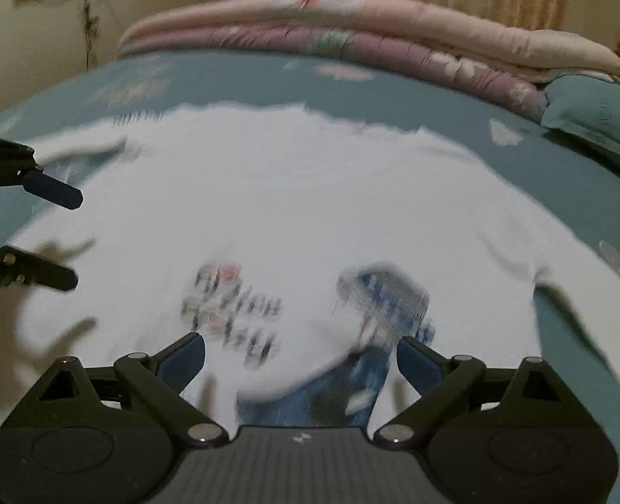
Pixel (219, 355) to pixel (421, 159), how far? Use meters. About 0.312 meters
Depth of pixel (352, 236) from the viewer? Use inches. About 9.9 inches
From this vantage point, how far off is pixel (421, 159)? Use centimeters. About 36.0 centimeters
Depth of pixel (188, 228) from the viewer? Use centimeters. About 25.0 centimeters
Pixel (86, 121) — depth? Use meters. About 0.466 meters
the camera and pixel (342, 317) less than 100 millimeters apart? No
